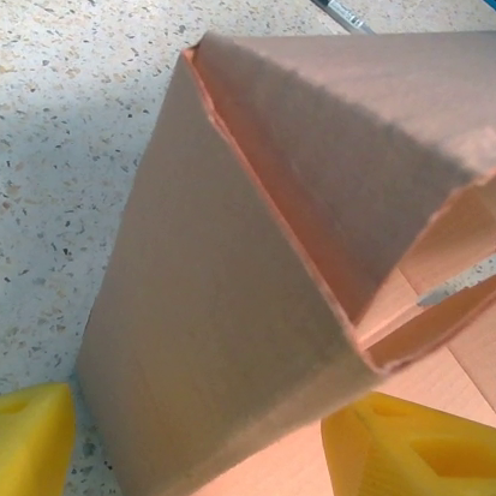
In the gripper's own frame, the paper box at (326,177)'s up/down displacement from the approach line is 2.2 in up.
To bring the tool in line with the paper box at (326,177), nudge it right.
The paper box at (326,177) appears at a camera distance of 1.9 in.
